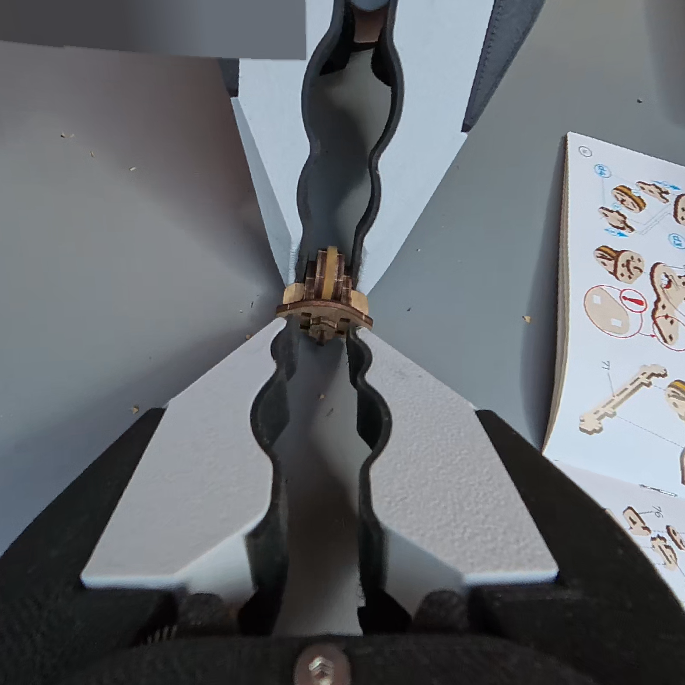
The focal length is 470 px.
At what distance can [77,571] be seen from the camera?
0.063 meters

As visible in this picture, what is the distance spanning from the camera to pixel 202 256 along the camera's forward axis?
171 millimetres

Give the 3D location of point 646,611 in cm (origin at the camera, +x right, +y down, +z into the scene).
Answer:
(3.8, 3.4, 6.0)

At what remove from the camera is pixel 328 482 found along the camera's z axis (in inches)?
5.84

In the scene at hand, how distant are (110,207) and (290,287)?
78mm

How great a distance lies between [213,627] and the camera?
2.22 inches

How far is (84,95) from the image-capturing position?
0.190 metres

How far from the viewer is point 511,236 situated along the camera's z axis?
19.6 cm

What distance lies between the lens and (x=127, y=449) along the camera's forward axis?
0.082 meters

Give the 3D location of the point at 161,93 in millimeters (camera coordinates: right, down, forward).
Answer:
(-77, -105, 197)

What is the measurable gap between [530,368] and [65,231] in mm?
176

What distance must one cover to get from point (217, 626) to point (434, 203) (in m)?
0.175

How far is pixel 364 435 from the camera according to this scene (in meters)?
0.109

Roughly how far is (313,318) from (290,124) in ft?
0.191

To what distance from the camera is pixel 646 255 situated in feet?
0.635

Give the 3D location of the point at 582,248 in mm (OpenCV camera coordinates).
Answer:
(94, -37, 189)
